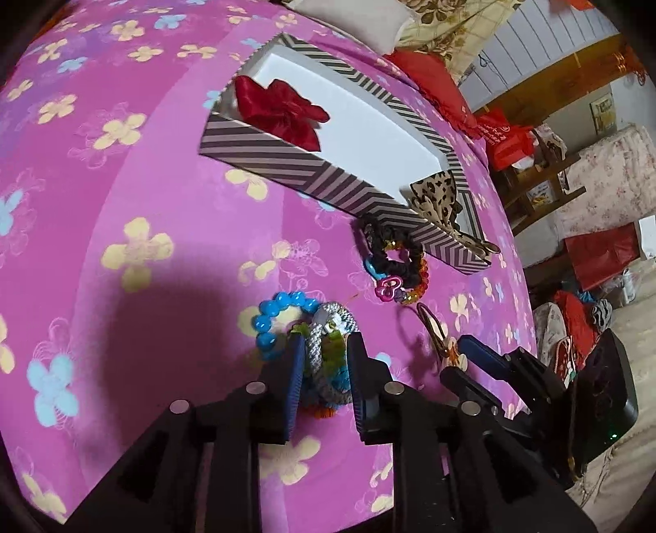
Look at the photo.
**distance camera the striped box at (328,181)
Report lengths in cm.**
Around 15.9 cm.

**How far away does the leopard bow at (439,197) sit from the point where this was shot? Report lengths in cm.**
Its depth is about 23.1 cm.

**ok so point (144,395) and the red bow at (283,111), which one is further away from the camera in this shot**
The red bow at (283,111).

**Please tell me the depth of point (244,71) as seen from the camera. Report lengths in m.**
About 0.146 m.

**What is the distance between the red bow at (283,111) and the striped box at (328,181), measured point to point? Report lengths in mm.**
Approximately 72 mm.

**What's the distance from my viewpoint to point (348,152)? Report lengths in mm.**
That's 224 mm.

